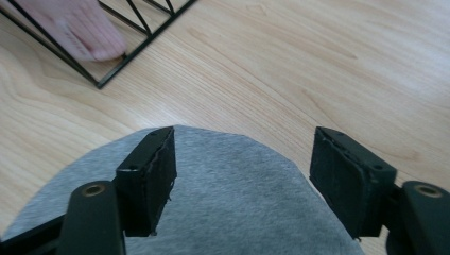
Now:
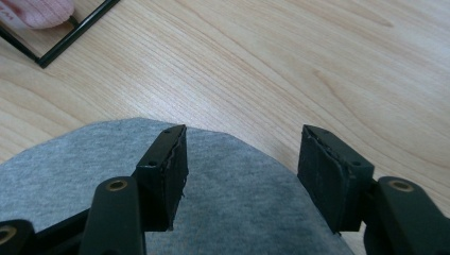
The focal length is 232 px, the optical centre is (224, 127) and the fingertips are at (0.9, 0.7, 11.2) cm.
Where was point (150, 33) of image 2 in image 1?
[180, 63]
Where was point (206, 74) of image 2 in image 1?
[224, 93]
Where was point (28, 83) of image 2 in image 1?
[88, 100]
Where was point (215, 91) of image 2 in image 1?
[232, 105]
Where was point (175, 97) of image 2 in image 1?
[202, 110]
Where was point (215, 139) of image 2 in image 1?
[235, 139]
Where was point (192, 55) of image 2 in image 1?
[213, 79]
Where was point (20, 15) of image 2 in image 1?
[91, 52]
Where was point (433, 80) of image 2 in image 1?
[386, 96]
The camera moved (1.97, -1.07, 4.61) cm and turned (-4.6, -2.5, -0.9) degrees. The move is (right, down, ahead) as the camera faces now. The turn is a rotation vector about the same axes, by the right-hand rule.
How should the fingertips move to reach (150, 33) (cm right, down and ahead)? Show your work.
Same point in image 1: (180, 63)
Lens distortion: small
Corrected for the turn = (180, 63) rotated by (4.6, 2.5, 0.9) degrees = (191, 42)
Parallax in x = 191 - 150 = 41 px
Pixels from centre = 191 - 224 = -33 px
Depth = (focal length * move right - pixels from centre * move ahead) / parallax = (232 * 1.97 - (-33) * 4.61) / 41 = (457.04 - (-152.13)) / 41 = 609.17 / 41 = 14.9 cm
Right of the camera = (x - centre x) * depth / focal length = (150 - 224) * 14.9 / 232 = -4.8 cm
Down from the camera = (y - centre y) * depth / focal length = (33 - 127) * 14.9 / 232 = -6.0 cm
From the fingertips = (right, down, depth) - fingertips = (-4.8, -6.0, 14.9) - (0.9, 0.7, 11.2) = (-5.7, -6.7, 3.7) cm
If I closed now, would that point be between the fingertips? no
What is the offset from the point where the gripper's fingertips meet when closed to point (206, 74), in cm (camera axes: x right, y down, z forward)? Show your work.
Same point in image 1: (224, 93)
Lens distortion: small
Corrected for the turn = (224, 93) rotated by (4.6, 2.5, 0.9) degrees = (235, 74)
Parallax in x = 235 - 206 = 29 px
Pixels from centre = 235 - 224 = 11 px
Depth = (focal length * move right - pixels from centre * move ahead) / parallax = (232 * 1.97 - 11 * 4.61) / 29 = (457.04 - 50.71) / 29 = 406.33 / 29 = 14.0 cm
Right of the camera = (x - centre x) * depth / focal length = (206 - 224) * 14.0 / 232 = -1.1 cm
Down from the camera = (y - centre y) * depth / focal length = (74 - 127) * 14.0 / 232 = -3.2 cm
From the fingertips = (right, down, depth) - fingertips = (-1.1, -3.2, 14.0) - (0.9, 0.7, 11.2) = (-2.0, -3.9, 2.8) cm
If I closed now, would that point be between the fingertips? no
